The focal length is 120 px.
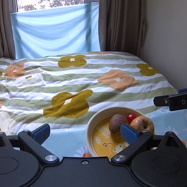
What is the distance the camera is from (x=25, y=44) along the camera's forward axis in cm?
123.2

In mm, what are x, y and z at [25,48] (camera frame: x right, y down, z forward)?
(-891, -615, 1265)

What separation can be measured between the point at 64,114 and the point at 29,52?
3.967 ft

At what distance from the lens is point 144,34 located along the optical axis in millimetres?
1226

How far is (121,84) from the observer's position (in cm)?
80.4

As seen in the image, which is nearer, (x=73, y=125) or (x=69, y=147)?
(x=69, y=147)

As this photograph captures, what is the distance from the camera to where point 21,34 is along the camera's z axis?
1137 mm

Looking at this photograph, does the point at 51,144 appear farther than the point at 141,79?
No

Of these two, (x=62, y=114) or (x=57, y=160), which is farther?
(x=62, y=114)

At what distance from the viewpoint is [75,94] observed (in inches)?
28.18

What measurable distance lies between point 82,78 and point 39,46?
0.911m

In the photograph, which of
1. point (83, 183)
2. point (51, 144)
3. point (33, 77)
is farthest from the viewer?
point (33, 77)

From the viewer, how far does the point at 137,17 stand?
44.58 inches

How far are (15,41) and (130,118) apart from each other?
158.8 cm

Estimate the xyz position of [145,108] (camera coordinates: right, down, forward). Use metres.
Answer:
(0.310, 0.084, 0.640)

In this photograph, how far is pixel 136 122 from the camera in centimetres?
27.8

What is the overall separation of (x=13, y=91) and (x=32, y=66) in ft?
1.075

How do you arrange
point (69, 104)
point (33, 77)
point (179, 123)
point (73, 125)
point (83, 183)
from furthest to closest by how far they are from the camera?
point (33, 77) → point (69, 104) → point (73, 125) → point (179, 123) → point (83, 183)

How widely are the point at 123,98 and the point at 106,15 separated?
1.049m

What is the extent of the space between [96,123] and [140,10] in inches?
57.05

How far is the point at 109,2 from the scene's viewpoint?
1.026 m

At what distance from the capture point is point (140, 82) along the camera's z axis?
0.846 meters

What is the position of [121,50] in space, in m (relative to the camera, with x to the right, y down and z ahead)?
(0.377, -0.569, 1.419)
